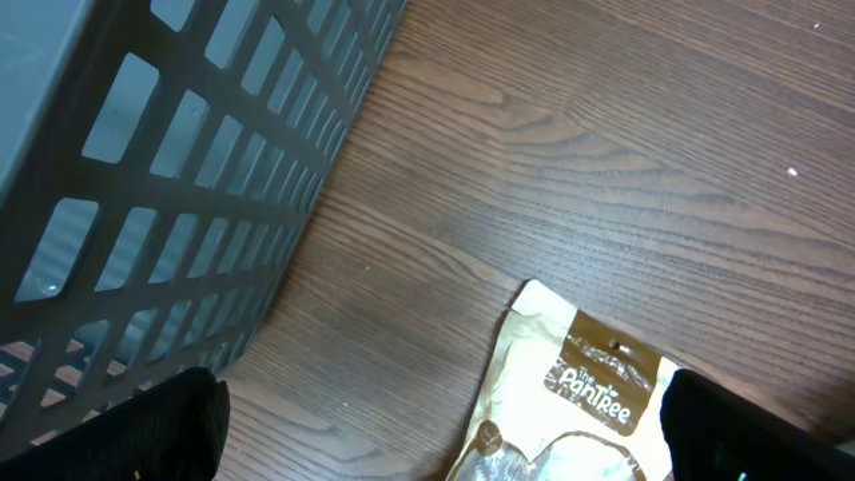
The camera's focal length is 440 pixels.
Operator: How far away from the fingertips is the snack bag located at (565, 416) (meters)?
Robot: 0.244
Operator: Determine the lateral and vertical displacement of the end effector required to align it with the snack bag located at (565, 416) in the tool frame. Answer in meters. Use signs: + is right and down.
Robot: 0.095, 0.170
